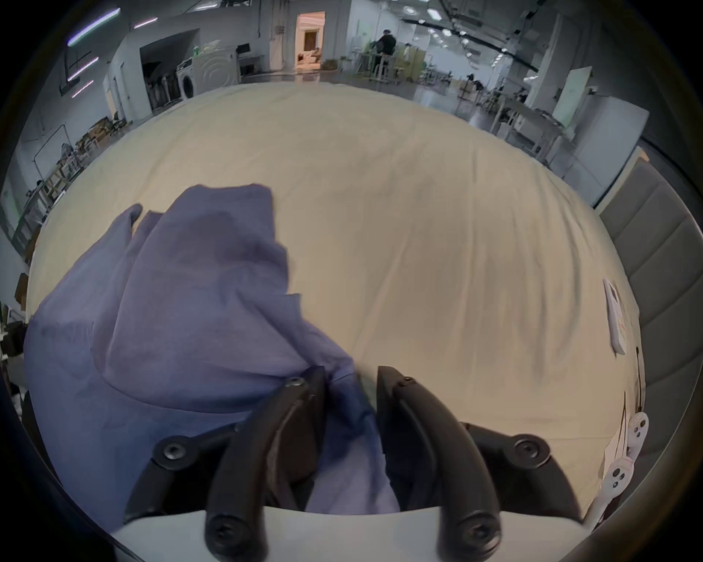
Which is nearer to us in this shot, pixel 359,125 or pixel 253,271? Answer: Pretty sure it's pixel 253,271.
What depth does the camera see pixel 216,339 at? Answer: Maybe 10.1 centimeters.
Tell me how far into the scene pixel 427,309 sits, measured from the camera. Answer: 12.5 centimeters, roughly.
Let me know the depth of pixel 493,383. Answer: Estimated at 10.3 centimeters.
